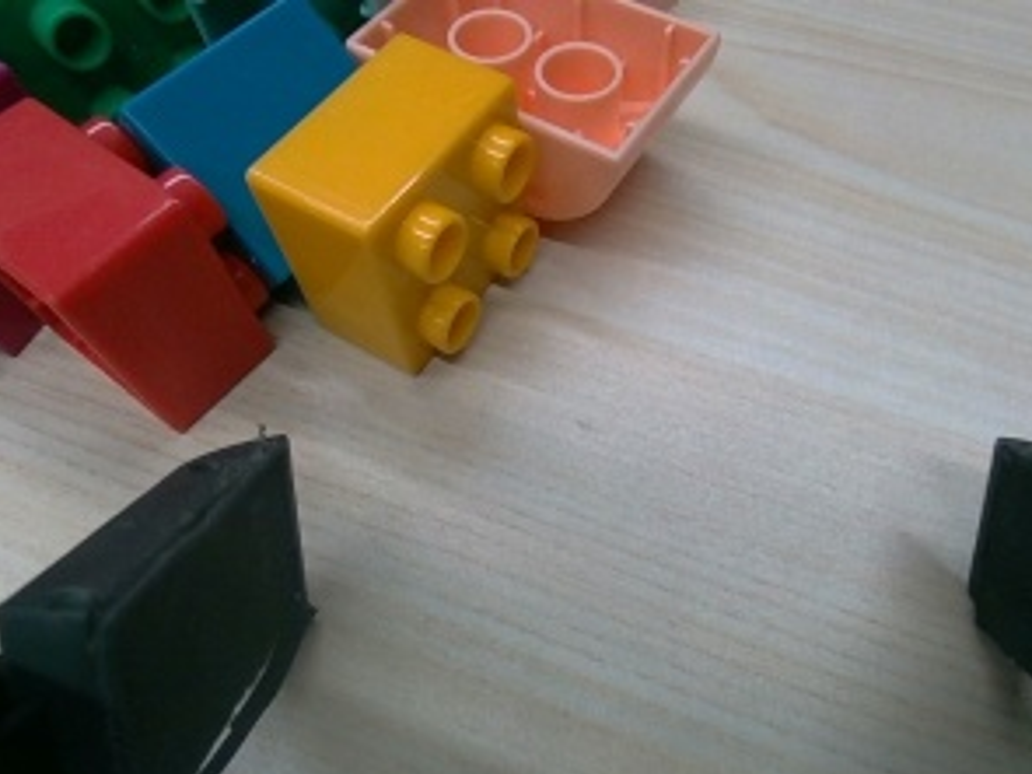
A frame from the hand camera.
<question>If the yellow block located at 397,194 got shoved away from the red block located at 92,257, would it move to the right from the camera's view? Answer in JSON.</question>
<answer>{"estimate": "yes"}</answer>
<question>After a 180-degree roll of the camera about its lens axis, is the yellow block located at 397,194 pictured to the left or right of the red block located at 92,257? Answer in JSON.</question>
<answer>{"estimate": "left"}</answer>
